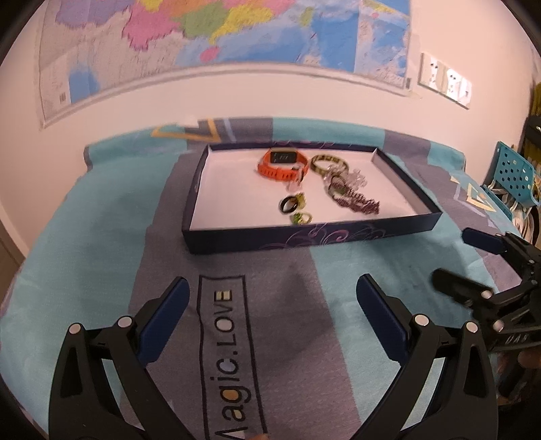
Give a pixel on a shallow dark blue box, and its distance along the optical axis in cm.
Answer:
[257, 237], 17.6 cm

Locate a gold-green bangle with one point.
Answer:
(329, 163)

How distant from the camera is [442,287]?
0.10 meters

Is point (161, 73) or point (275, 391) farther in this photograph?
point (161, 73)

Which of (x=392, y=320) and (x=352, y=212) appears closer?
(x=392, y=320)

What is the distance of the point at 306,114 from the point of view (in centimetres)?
37.3

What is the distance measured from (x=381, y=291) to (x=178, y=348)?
0.447ft

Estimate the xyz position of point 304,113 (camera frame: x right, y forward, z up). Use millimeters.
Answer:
(65, 371, 208)

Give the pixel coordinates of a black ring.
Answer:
(290, 204)

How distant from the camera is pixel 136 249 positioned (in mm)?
179

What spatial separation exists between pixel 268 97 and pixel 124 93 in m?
0.30

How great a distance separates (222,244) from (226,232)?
0.02 m

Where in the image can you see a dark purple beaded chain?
(358, 202)

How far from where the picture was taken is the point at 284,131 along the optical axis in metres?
0.37

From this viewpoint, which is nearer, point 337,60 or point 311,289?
point 311,289

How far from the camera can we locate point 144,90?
11.47 inches

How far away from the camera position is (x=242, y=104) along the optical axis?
1.142ft

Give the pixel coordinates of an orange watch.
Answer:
(282,164)

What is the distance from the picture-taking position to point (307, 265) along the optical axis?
18.1 centimetres

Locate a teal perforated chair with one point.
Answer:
(514,173)

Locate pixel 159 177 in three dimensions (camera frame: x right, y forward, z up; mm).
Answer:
(-171, 279, 62)

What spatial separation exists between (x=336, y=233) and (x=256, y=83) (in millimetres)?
309

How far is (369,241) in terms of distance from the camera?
0.667 feet
